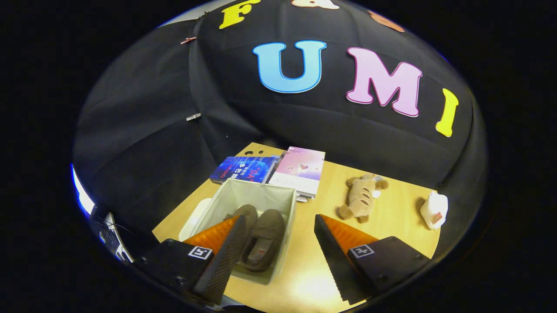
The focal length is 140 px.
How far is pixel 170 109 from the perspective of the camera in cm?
64.5

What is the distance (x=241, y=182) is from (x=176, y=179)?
30.21 inches

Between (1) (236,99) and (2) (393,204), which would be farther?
(1) (236,99)

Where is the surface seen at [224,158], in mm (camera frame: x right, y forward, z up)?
(-475, 1106, 35)

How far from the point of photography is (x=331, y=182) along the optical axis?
0.562m

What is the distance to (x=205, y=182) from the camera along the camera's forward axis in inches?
23.72

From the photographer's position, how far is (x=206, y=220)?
291 millimetres

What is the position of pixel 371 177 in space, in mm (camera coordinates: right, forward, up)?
(357, 491, -69)

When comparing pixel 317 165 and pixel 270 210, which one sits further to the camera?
pixel 317 165

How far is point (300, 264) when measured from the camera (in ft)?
0.997

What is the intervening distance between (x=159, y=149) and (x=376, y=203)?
1.191 m

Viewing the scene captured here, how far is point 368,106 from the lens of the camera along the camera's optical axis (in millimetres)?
487

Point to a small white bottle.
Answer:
(434, 209)

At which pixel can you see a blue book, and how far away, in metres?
(243, 169), 0.589 metres

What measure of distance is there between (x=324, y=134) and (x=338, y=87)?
11.01 inches

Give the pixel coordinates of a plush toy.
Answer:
[361, 195]

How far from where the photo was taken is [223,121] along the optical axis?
2.862 ft

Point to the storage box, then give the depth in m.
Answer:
(241, 201), 0.438 m

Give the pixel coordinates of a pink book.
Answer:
(300, 169)

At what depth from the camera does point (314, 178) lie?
459mm

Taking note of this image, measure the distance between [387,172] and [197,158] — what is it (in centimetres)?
125.1

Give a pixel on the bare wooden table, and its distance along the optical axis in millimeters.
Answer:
(391, 226), 348 millimeters

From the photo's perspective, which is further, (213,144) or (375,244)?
(213,144)
